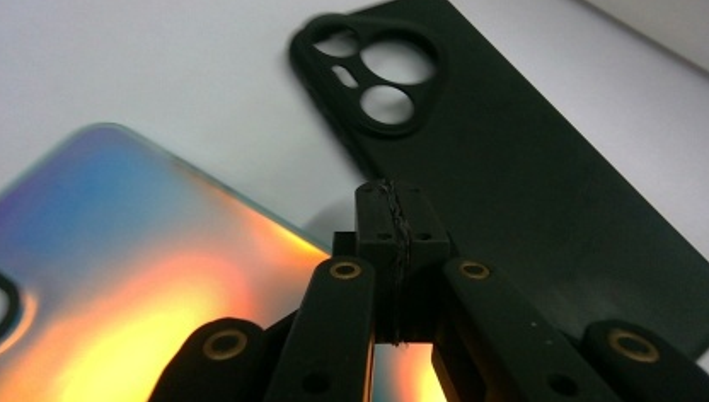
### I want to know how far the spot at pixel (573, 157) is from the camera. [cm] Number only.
12.9

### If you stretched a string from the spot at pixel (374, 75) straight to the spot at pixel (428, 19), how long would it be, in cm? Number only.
4.1

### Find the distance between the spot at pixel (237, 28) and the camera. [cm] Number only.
15.6

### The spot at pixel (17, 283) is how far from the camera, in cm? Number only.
10.1

